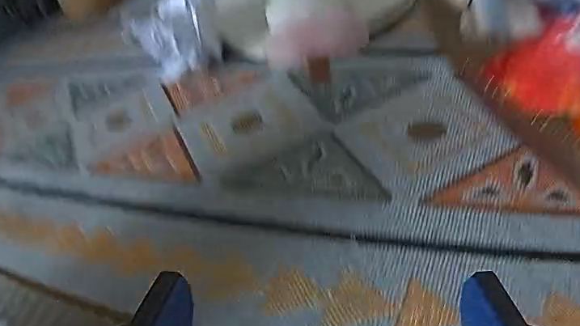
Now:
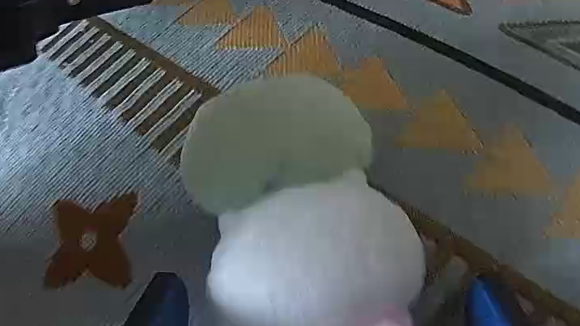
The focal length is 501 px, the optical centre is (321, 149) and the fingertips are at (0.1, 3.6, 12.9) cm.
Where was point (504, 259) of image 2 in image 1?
out of view
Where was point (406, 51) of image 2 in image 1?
[161, 223]
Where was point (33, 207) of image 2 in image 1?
out of view
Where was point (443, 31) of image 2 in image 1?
[184, 200]
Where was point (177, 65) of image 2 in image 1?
[29, 278]
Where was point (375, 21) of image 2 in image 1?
[140, 209]
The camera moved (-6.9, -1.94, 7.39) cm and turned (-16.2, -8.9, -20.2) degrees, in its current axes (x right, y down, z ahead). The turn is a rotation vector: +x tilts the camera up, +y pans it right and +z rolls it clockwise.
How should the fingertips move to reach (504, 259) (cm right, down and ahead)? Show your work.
In image 1: out of view, so can't triangulate
Depth by eye ~ 12.8 cm
Right of the camera ~ 5.0 cm
Down from the camera ~ 3.0 cm
From the fingertips = (right, down, depth) - fingertips = (5.0, 3.0, 12.8) - (0.1, 3.6, 12.9) = (4.9, -0.6, -0.1) cm
Would closing now pinch that exact spot? maybe
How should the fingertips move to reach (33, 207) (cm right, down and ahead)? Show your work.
In image 1: out of view, so can't triangulate
Depth by eye ~ 15.9 cm
Right of the camera ~ -10.4 cm
Down from the camera ~ 2.1 cm
From the fingertips = (right, down, depth) - fingertips = (-10.4, 2.1, 15.9) - (0.1, 3.6, 12.9) = (-10.5, -1.5, 3.0) cm
Would closing now pinch that exact spot? no
